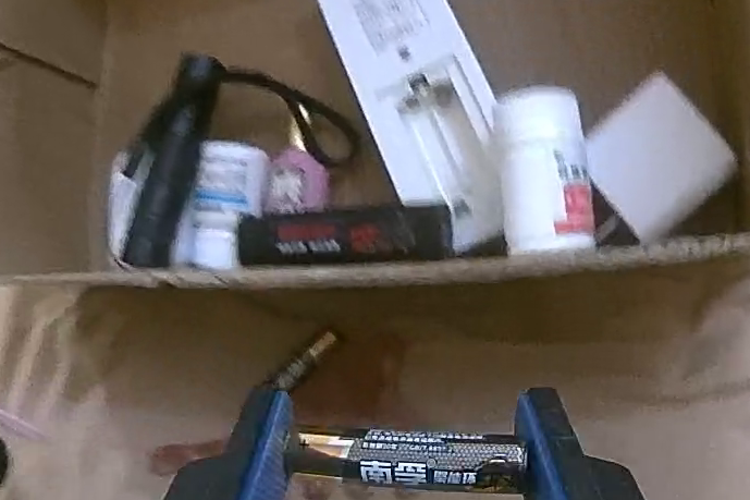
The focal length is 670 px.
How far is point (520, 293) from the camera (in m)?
0.22
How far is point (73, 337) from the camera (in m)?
0.26
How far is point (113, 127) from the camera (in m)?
0.29
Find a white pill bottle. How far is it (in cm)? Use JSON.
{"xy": [536, 133], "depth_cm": 19.1}
